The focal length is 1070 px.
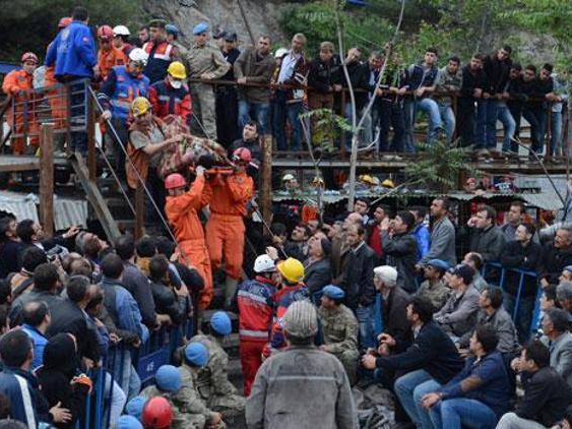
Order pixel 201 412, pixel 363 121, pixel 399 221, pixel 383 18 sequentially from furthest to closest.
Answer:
pixel 383 18
pixel 363 121
pixel 399 221
pixel 201 412

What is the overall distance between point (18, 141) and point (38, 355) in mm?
8463

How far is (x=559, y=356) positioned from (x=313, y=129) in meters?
7.51

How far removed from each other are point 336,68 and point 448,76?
6.95 feet

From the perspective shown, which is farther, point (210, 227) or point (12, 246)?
point (210, 227)

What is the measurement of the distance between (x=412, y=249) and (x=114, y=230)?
12.0 ft

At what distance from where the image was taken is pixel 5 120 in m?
18.8

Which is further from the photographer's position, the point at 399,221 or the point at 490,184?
the point at 490,184

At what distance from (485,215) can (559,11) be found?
3823 millimetres

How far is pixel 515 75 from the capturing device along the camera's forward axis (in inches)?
679

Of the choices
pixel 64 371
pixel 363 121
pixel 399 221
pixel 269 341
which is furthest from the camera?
pixel 363 121

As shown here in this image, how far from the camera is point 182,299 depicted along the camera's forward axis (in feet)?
35.4

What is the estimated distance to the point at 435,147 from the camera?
16008 millimetres

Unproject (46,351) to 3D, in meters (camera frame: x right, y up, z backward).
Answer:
(-1.61, -0.92, -7.22)

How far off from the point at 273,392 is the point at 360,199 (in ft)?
28.7

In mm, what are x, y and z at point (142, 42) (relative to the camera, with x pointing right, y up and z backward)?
(-2110, 2538, -15829)

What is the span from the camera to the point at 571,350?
30.6 feet

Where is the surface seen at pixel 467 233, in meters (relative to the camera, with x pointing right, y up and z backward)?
(2.63, -0.27, -15.42)

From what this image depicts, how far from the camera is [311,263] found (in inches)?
487

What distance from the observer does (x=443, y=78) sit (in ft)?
55.8

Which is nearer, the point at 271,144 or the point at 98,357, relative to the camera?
the point at 98,357

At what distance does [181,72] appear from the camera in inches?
554

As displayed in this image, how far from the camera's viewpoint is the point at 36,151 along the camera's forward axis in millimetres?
15281
